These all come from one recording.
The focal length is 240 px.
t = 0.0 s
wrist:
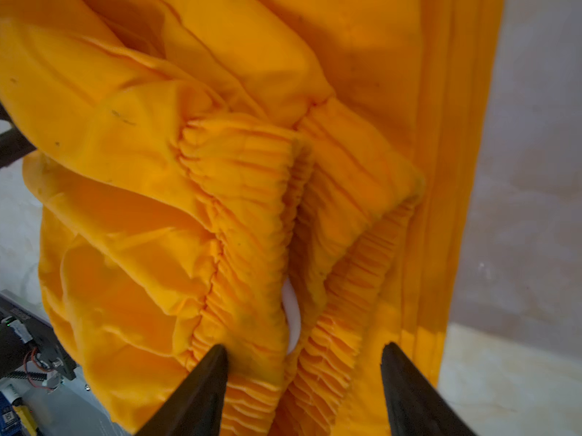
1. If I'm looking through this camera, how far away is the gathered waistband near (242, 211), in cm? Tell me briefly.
The camera is 7.5 centimetres from the gathered waistband near (242, 211).
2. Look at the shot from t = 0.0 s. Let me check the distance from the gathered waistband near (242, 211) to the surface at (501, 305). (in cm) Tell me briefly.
10.4 centimetres
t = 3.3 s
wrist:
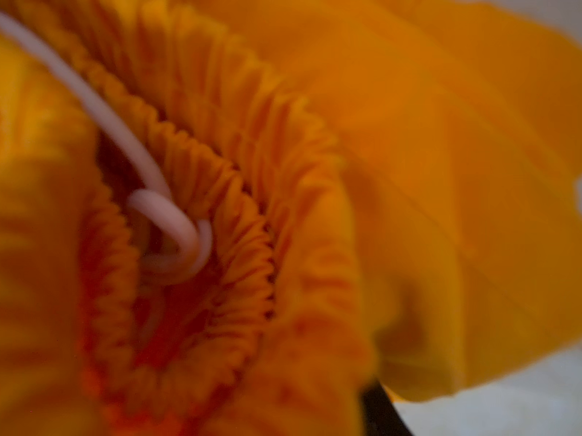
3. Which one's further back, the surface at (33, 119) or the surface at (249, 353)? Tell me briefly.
I'd go with the surface at (249, 353).
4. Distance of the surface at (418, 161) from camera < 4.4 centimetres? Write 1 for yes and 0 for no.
0
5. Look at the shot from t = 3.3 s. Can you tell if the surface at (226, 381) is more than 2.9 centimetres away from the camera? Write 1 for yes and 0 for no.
1
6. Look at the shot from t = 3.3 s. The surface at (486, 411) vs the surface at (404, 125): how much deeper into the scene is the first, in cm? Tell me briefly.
I'd say 2.9 centimetres.
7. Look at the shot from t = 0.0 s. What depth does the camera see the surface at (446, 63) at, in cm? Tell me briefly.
I'd estimate 7.5 centimetres.
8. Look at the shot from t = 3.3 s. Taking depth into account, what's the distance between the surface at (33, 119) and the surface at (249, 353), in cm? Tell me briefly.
Close to 7.3 centimetres.
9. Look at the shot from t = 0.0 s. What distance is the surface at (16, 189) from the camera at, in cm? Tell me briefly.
The surface at (16, 189) sits about 24.6 centimetres away.
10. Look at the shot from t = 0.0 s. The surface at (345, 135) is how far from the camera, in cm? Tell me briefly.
Its depth is about 7.9 centimetres.
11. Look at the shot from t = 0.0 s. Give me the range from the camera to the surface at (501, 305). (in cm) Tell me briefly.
The surface at (501, 305) sits about 9.1 centimetres away.
